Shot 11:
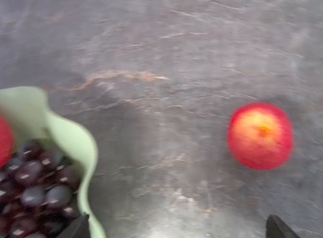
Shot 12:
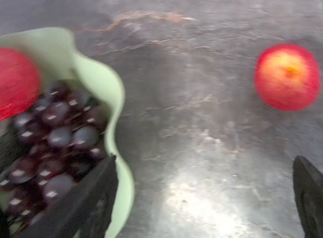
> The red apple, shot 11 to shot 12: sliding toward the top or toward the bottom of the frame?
Toward the top
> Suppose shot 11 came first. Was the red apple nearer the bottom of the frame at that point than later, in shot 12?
Yes
